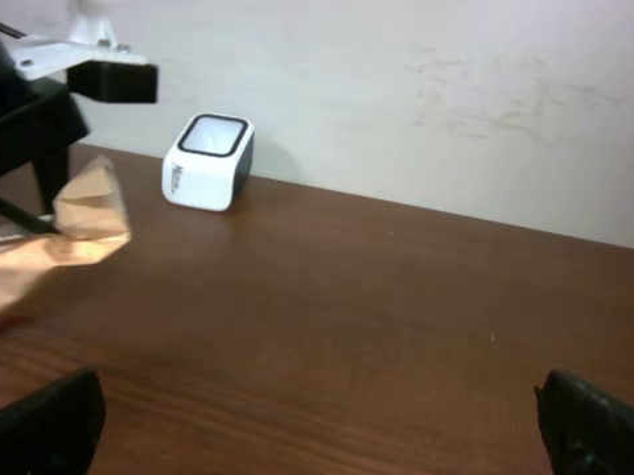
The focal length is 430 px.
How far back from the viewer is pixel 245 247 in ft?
1.548

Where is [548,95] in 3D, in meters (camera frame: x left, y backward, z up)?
(-0.288, -0.528, 0.176)

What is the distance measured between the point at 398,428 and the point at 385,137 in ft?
1.330

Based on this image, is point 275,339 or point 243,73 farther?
point 243,73

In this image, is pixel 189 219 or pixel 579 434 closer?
pixel 579 434

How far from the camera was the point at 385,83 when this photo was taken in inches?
22.08

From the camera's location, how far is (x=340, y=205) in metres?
0.594

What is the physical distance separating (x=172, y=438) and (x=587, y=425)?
9.83 inches

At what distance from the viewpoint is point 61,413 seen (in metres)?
0.081

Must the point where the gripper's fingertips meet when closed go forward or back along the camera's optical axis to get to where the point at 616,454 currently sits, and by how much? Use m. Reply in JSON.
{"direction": "back", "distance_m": 0.024}

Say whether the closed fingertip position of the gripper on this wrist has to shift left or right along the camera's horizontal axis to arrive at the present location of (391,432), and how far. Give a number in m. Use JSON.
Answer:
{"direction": "right", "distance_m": 0.051}

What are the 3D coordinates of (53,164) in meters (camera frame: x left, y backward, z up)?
(0.155, -0.249, 0.043)

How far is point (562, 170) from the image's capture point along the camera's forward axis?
0.566 metres

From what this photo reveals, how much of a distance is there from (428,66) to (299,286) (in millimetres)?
333

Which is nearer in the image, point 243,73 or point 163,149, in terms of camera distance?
point 243,73

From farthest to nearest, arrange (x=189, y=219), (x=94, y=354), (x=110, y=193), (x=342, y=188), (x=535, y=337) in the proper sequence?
1. (x=342, y=188)
2. (x=189, y=219)
3. (x=535, y=337)
4. (x=94, y=354)
5. (x=110, y=193)

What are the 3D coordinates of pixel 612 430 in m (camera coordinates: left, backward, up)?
(-0.049, -0.071, -0.032)

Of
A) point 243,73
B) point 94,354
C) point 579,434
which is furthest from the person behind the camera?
point 243,73

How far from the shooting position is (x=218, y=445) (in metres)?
0.265

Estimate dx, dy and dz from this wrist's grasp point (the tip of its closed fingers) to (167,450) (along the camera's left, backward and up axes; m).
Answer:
(0.090, -0.162, -0.094)

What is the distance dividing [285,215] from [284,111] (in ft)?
0.521

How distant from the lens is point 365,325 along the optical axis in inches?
15.01

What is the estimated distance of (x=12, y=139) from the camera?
212 millimetres

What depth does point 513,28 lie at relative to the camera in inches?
19.87

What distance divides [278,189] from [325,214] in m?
0.095

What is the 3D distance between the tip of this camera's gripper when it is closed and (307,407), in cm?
22.0

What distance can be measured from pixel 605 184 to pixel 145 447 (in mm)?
605
